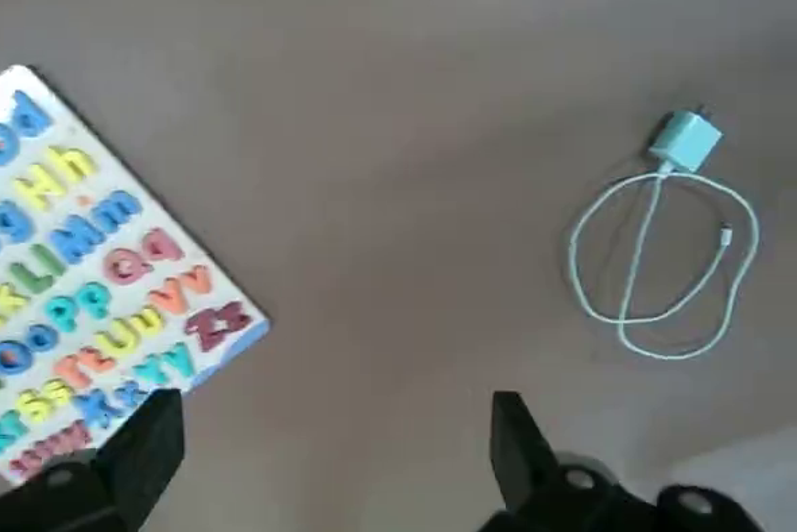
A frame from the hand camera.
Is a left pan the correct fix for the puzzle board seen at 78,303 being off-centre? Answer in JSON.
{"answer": "yes"}
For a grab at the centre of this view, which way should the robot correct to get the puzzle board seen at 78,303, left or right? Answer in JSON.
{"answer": "left"}
